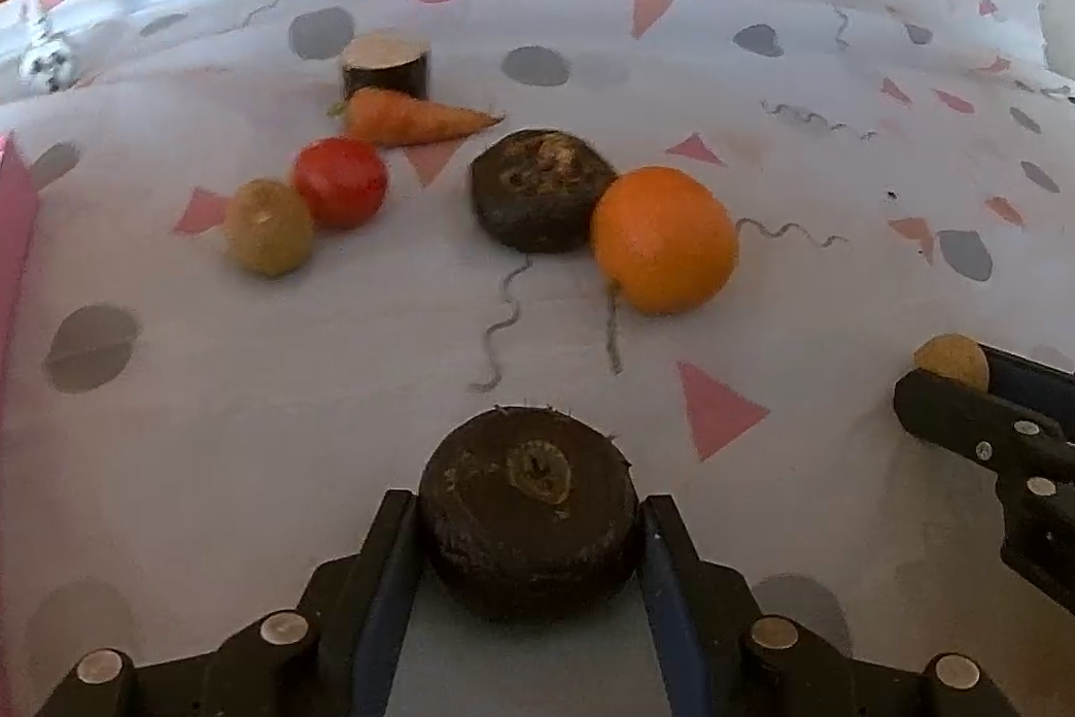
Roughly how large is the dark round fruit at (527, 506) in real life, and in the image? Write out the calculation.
Physical size ≈ 4.0 cm
Endpoints: (503, 408), (555, 618)
Size in pixels = sqrt((555 - 503)^2 + (618 - 408)^2) = 216 px
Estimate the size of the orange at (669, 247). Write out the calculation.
Physical size ≈ 3.9 cm
Endpoints: (609, 187), (715, 293)
Size in pixels = sqrt((715 - 609)^2 + (293 - 187)^2) = 150 px
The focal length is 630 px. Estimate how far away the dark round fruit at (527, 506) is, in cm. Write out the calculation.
Depth = focal length * physical size / size in pixels = 630 * 4.0 / 216 = 11.7 cm
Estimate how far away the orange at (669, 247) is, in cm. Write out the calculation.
Depth = focal length * physical size / size in pixels = 630 * 3.9 / 150 = 16.4 cm
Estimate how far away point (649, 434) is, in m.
0.15
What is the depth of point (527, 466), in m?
0.11
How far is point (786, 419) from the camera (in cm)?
15.4
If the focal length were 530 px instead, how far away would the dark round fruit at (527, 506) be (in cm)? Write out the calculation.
Depth = focal length * physical size / size in pixels = 530 * 4.0 / 216 = 9.8 cm
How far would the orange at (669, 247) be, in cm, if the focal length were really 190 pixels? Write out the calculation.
Depth = focal length * physical size / size in pixels = 190 * 3.9 / 150 = 4.9 cm
